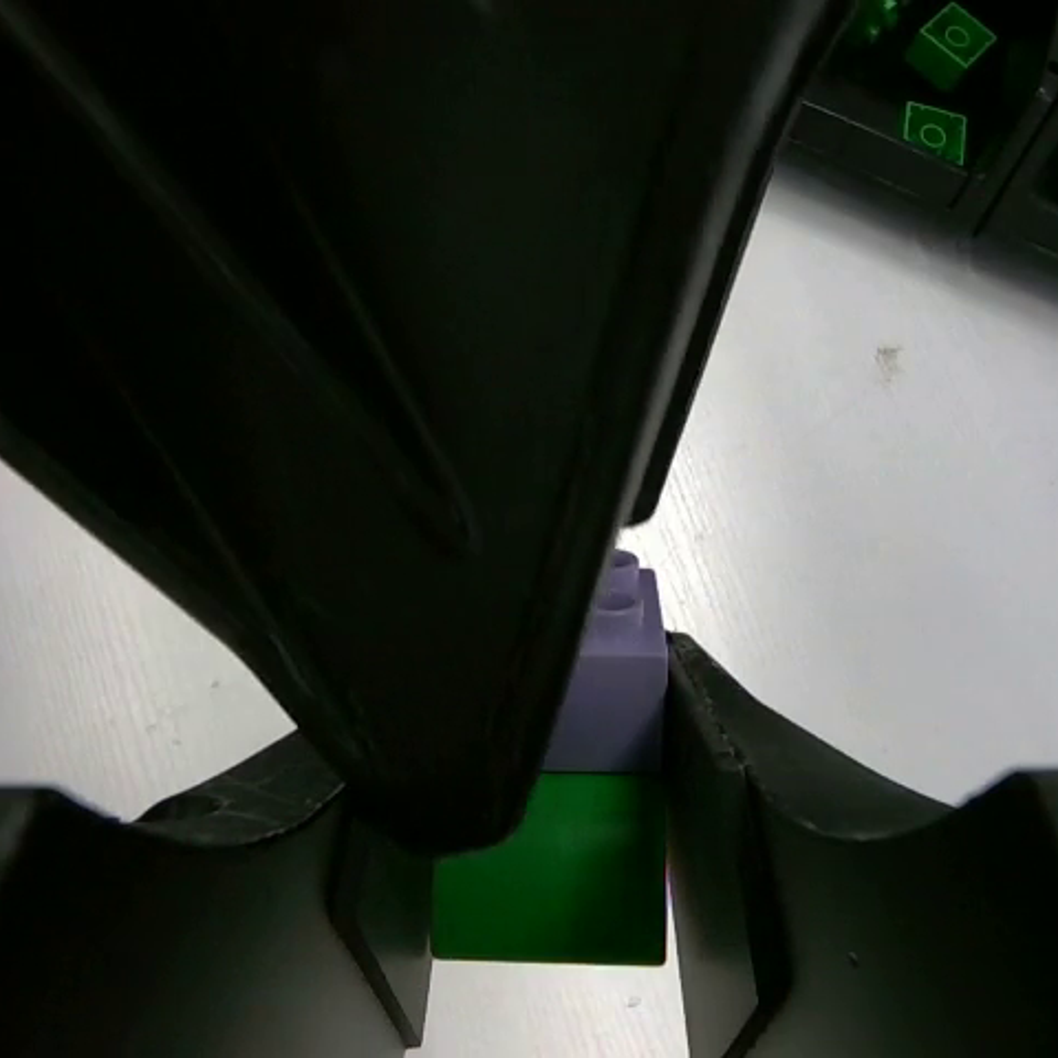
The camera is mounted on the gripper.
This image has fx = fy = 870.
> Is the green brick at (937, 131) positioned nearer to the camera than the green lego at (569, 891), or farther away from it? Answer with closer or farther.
farther
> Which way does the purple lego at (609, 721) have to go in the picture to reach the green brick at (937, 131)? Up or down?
up
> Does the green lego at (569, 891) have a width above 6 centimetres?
no
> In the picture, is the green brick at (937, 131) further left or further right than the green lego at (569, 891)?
right
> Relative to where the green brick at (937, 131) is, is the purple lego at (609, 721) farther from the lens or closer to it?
closer
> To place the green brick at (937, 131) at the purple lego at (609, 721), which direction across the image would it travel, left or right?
left
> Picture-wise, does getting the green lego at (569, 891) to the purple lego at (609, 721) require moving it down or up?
up
